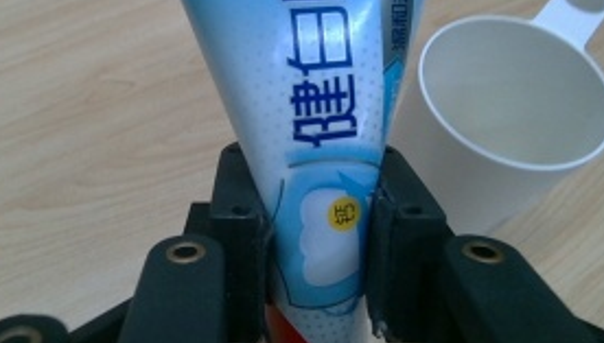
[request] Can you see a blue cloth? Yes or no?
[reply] No.
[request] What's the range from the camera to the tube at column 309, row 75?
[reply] Around 79 mm.
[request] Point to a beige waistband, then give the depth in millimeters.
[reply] No beige waistband visible.
